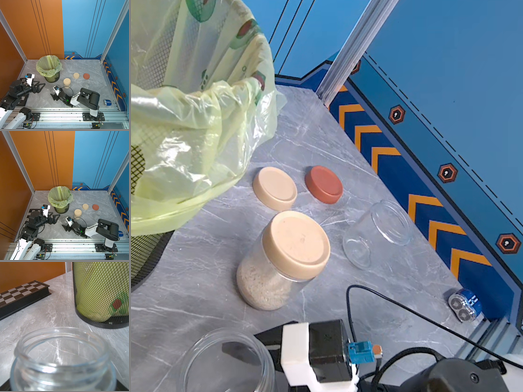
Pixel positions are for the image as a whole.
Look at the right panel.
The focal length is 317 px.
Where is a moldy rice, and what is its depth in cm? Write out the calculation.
Pixel: (263, 286)
Edge pixels: (238, 267), (284, 303)
Size in pixels = sqrt((284 - 238)^2 + (303 - 267)^2) = 58 px
Physical size ≈ 7.3 cm
Distance = focal length * physical size / size in pixels = 317 * 7.3 / 58 = 39.9 cm
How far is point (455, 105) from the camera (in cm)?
74.2
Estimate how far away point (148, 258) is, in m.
0.318
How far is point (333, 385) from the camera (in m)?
0.225
